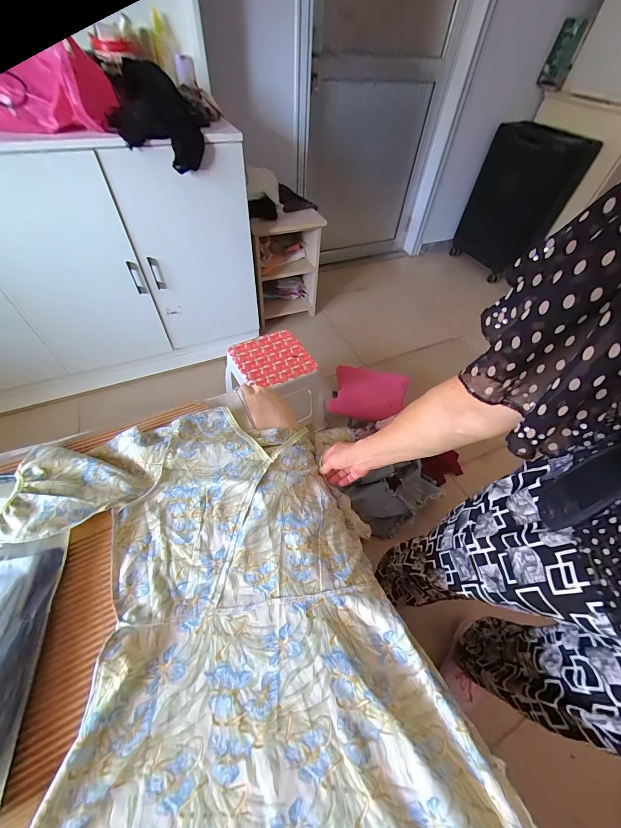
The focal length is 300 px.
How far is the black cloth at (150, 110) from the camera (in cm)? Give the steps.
Edges: (108, 73), (196, 171)
Actual size ≈ 39.2 cm
Size in pixels = sqrt((196 - 108)^2 + (171 - 73)^2) = 132 px
Depth = focal length * actual size / size in pixels = 300 * 39.2 / 132 = 89.1 cm
